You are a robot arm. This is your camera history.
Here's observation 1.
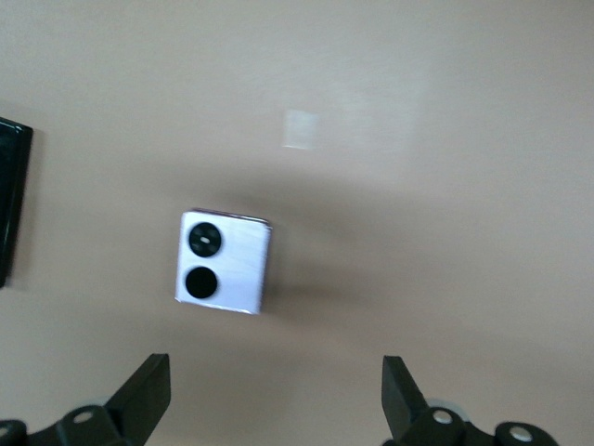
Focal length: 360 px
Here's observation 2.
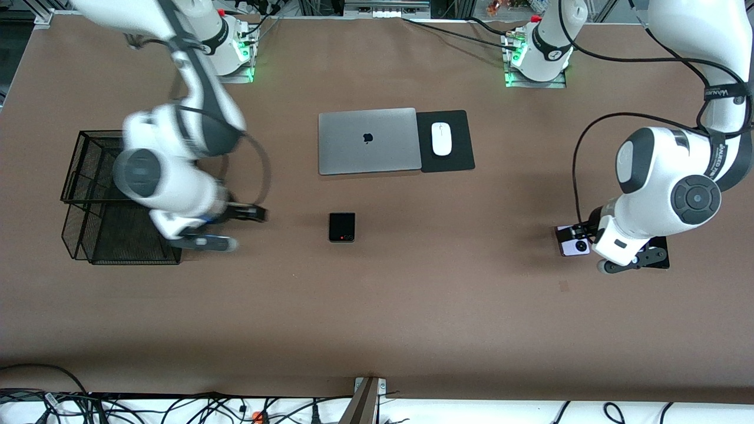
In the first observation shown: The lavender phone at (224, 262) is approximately 7.6 cm in width.
